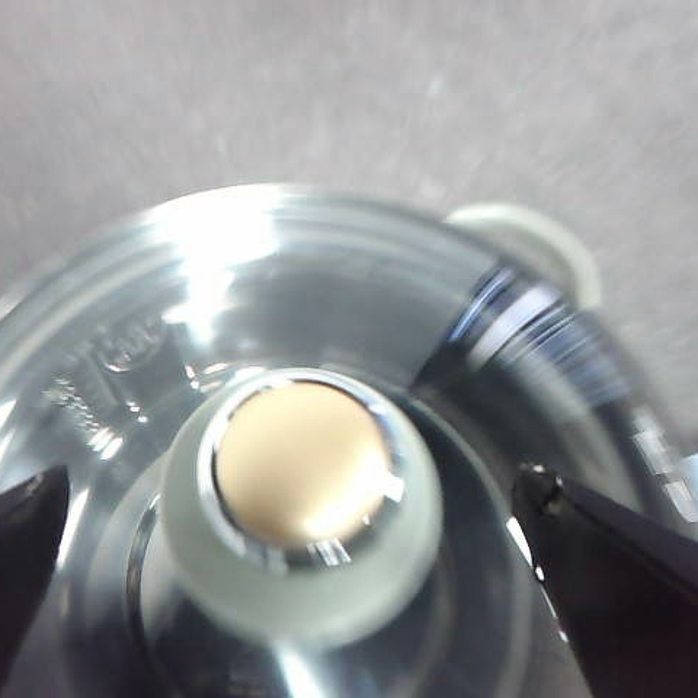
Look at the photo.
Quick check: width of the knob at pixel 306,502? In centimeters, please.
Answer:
My estimate is 3.9 centimetres.
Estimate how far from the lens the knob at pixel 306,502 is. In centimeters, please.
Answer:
The depth is 14.6 centimetres.
